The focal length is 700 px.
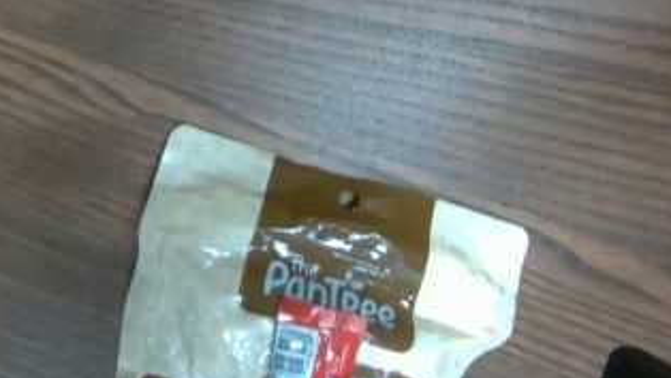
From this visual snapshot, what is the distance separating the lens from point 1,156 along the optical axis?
0.269 metres

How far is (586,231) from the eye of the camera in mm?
313

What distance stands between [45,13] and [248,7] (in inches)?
3.30

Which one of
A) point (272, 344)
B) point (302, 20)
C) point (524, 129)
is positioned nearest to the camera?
point (272, 344)

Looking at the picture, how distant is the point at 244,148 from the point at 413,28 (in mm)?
85

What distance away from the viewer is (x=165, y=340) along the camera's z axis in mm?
270

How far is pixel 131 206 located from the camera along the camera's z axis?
28.0 centimetres

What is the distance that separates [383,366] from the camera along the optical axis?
27.5 cm

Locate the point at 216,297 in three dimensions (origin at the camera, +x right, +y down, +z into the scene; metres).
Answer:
(-0.046, 0.041, 0.264)

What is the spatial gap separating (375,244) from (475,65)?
8.6 cm

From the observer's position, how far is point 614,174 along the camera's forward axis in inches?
12.30

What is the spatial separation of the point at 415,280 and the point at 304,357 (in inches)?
2.14

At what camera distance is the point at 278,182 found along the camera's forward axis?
0.921 feet

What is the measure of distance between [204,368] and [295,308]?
0.143 feet

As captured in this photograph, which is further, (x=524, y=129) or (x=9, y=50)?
(x=524, y=129)

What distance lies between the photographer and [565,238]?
1.022 feet

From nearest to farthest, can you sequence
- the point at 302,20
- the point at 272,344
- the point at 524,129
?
the point at 272,344, the point at 302,20, the point at 524,129

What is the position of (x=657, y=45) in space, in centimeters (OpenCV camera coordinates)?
(13.2, -6.0, 31.0)

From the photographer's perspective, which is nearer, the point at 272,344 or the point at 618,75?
the point at 272,344

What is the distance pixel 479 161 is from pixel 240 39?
0.112m

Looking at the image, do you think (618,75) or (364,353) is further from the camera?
(618,75)

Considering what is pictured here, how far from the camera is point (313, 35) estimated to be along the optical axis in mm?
285

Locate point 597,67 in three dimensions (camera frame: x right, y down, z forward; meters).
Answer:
(0.107, -0.051, 0.307)
